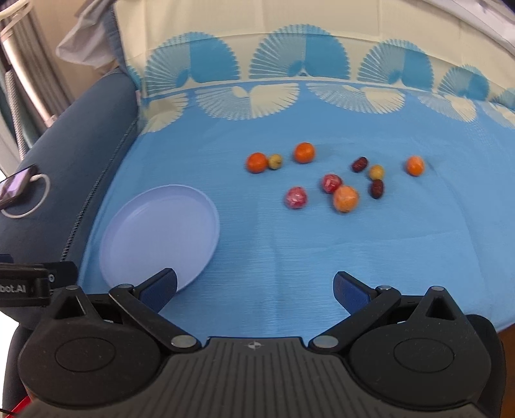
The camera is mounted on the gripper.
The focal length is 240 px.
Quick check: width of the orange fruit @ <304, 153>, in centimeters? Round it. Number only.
4
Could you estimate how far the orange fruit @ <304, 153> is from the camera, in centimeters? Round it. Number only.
41
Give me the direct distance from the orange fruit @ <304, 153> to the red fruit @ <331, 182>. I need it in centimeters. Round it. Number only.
8
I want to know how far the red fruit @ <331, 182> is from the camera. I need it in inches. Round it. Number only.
14
